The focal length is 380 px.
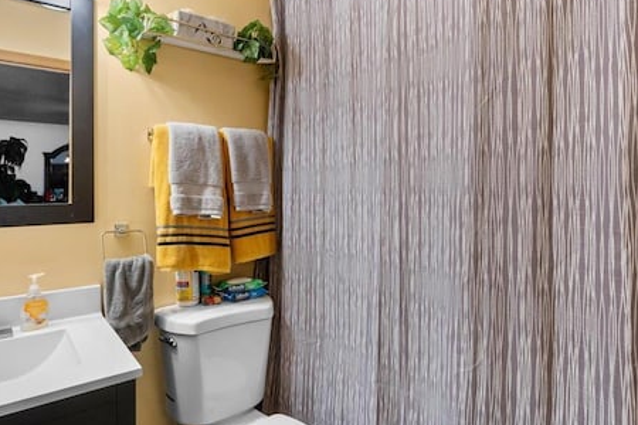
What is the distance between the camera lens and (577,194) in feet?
2.93

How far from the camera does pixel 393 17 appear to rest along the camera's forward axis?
1.21 m

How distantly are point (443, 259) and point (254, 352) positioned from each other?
2.71 ft

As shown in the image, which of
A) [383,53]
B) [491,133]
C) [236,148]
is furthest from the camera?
[236,148]

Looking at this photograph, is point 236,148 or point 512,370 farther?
point 236,148

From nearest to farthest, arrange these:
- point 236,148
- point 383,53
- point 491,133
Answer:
1. point 491,133
2. point 383,53
3. point 236,148

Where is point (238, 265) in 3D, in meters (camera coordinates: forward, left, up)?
(1.69, 0.37, -0.23)

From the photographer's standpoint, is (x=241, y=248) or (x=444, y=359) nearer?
(x=444, y=359)

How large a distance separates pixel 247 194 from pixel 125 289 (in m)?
0.56

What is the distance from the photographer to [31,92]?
1.12m

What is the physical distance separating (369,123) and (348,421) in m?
1.06

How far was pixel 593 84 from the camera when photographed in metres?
0.86

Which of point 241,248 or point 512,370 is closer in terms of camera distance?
point 512,370

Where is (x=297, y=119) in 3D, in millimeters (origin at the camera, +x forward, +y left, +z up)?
(1592, 100, 391)

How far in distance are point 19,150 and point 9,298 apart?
18.4 inches

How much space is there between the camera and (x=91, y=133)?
4.04 feet

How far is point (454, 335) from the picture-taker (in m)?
1.13

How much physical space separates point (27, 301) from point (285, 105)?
1.20 m

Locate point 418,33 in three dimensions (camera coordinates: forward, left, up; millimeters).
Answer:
(1150, -285, 529)

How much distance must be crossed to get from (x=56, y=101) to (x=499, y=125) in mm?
1337

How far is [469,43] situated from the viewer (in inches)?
40.9

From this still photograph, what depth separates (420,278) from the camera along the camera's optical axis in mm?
1199

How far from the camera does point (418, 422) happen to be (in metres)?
1.23
